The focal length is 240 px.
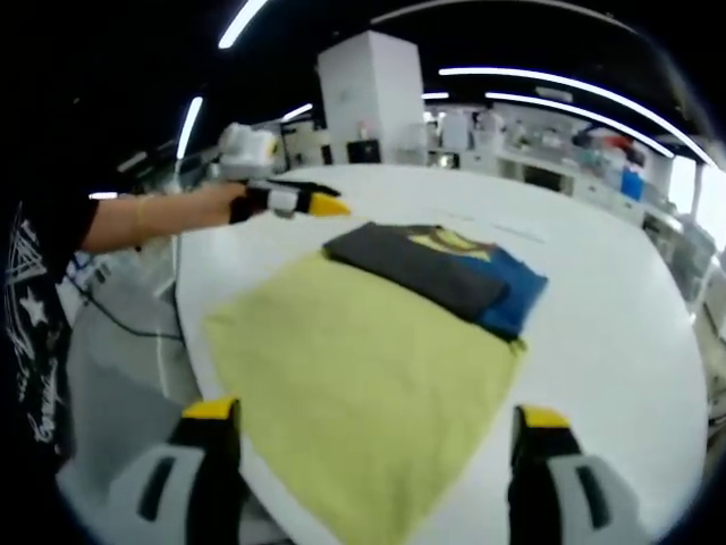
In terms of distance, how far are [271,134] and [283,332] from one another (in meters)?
0.257

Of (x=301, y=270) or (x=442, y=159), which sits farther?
(x=442, y=159)

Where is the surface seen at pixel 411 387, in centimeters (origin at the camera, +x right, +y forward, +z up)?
(3.5, 19.9, -8.3)

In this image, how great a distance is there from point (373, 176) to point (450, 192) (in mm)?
439

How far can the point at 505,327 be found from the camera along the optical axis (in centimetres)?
22.7

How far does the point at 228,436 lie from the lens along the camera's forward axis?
67 mm

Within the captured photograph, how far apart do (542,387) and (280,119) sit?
22.677 ft

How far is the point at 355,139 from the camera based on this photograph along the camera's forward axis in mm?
2600

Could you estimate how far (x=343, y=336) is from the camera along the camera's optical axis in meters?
0.258

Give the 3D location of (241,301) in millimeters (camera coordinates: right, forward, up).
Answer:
(-204, 333, -11)

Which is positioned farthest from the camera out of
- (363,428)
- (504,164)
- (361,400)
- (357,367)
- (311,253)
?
(504,164)

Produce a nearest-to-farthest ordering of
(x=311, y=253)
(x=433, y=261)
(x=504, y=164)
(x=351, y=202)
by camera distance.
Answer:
(x=433, y=261), (x=311, y=253), (x=351, y=202), (x=504, y=164)

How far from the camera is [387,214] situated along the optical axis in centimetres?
55.5

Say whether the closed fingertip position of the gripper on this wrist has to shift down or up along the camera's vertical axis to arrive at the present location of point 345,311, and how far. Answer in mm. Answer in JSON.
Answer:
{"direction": "up", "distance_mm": 34}

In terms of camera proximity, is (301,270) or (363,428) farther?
(301,270)

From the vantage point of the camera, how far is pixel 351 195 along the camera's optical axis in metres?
0.738

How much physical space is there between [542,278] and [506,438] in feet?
0.796

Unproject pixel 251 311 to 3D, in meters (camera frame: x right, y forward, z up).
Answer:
(-0.172, 0.309, -0.025)

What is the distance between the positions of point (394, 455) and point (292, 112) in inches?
264.23

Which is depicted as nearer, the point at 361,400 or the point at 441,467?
the point at 441,467

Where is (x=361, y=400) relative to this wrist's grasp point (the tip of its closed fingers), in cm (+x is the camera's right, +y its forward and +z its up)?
(-2.1, 6.7, -3.8)

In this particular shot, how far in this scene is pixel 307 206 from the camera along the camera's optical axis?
0.921ft

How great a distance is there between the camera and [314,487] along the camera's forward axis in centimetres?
13.3

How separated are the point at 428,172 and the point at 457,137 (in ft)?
5.195

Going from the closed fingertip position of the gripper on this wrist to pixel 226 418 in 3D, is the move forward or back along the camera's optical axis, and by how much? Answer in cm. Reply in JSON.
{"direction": "back", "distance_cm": 5.0}

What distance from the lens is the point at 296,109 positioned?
14.479ft

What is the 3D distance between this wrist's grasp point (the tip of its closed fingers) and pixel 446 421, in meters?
0.080
